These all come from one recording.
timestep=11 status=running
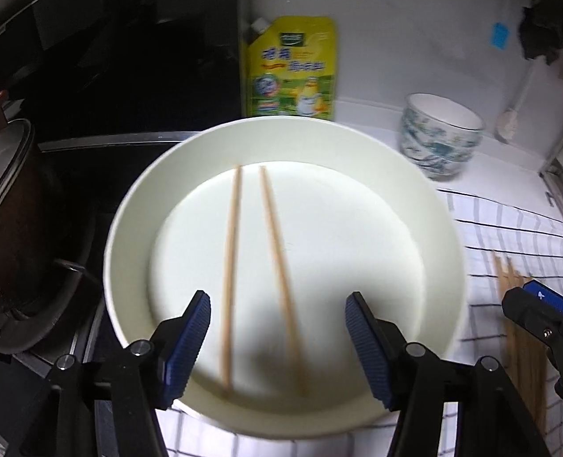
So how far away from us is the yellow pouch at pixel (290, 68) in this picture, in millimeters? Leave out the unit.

342

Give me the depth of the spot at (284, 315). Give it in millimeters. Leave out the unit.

211

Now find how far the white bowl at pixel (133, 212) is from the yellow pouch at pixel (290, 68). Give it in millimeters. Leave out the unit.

291

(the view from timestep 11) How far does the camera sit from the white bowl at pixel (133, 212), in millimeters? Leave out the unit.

208

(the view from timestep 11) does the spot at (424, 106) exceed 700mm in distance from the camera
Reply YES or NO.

NO

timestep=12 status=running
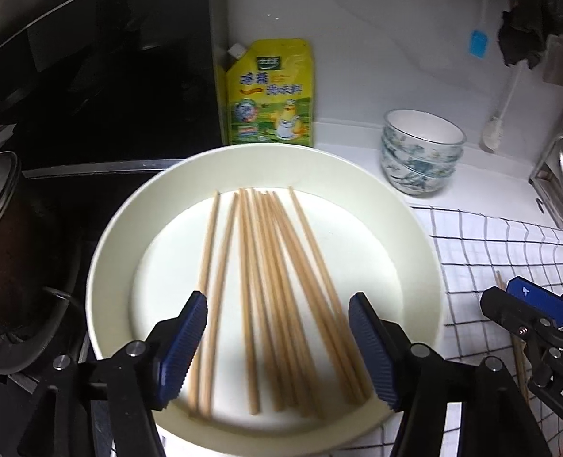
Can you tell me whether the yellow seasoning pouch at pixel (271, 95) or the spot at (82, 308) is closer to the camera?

spot at (82, 308)

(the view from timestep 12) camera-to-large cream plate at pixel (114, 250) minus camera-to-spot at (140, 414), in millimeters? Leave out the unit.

162

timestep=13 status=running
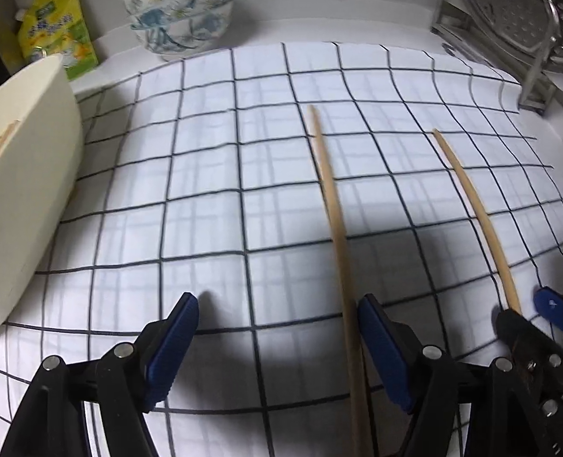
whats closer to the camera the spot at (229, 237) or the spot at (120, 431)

spot at (120, 431)

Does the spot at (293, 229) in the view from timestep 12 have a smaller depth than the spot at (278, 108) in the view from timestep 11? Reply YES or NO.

YES

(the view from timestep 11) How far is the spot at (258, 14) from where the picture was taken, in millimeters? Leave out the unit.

292

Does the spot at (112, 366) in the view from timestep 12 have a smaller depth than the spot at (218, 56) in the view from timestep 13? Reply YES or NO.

YES

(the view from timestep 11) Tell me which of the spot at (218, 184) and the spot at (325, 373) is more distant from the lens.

spot at (218, 184)

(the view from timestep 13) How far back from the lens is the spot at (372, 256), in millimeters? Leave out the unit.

135

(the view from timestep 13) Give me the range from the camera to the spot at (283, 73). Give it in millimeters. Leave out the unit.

207

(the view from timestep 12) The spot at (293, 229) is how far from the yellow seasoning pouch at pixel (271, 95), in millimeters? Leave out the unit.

212

